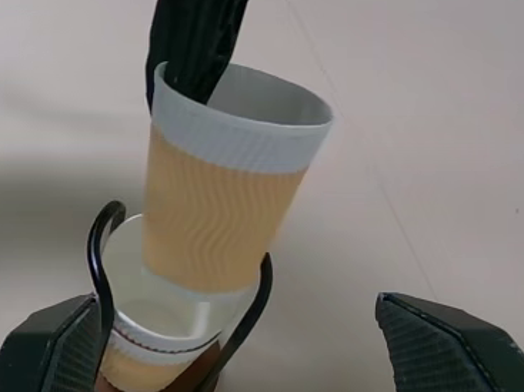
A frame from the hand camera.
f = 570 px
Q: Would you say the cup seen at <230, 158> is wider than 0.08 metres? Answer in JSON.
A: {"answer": false}
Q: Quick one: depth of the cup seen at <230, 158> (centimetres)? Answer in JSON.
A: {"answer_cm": 19.8}
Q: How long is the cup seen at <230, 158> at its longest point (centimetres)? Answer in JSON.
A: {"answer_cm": 9.5}
